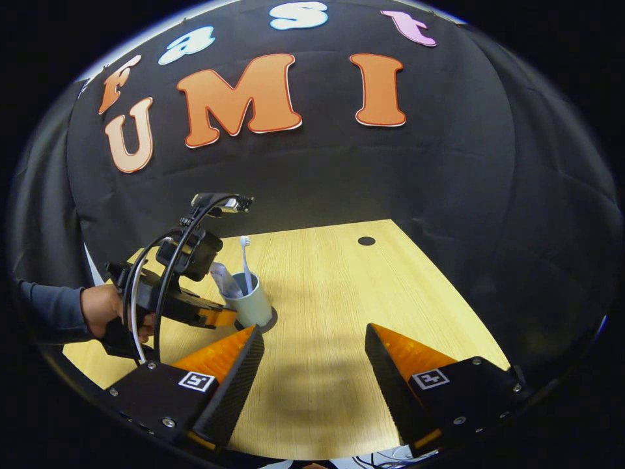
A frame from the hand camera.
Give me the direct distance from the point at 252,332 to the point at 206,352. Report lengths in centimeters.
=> 4.1 centimeters
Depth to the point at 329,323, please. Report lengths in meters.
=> 0.337 meters
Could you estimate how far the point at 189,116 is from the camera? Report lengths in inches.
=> 17.9 inches
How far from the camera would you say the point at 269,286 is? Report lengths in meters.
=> 0.445 meters
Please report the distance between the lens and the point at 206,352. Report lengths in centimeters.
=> 9.7 centimeters
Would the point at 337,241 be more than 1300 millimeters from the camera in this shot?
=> No
